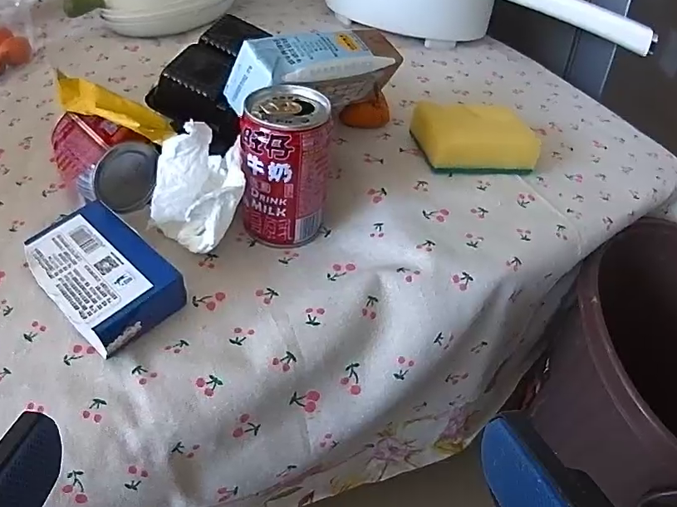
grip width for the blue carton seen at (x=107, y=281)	5.9 centimetres
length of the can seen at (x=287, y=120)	9.5 centimetres
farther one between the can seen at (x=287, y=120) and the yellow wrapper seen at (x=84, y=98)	the yellow wrapper
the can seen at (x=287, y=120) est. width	4.6 centimetres
